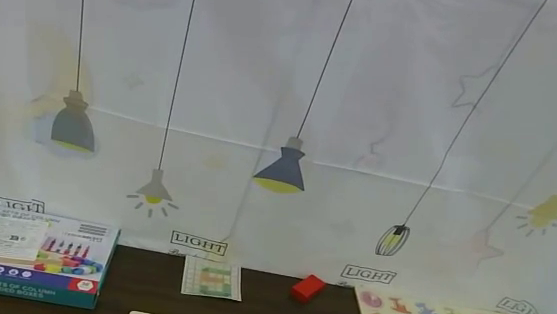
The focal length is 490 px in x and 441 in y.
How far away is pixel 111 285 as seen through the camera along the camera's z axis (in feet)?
2.287

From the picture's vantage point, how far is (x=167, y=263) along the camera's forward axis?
774 mm

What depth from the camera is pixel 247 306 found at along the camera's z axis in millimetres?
718

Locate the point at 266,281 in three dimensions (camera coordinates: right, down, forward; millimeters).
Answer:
(-20, 227, 790)

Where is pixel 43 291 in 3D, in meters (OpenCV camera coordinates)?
(-0.319, 0.200, 0.620)

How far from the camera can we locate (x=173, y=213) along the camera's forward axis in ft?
2.477

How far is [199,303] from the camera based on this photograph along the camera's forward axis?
0.701 m

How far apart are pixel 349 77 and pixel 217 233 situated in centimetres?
33.1

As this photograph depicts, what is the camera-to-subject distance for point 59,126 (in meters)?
0.683

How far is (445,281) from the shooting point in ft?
2.743

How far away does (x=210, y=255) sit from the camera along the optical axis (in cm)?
80.0

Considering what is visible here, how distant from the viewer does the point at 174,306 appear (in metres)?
0.680

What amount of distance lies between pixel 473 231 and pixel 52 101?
2.129 feet

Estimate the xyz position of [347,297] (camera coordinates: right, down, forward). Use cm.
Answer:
(11.4, 25.8, 80.2)
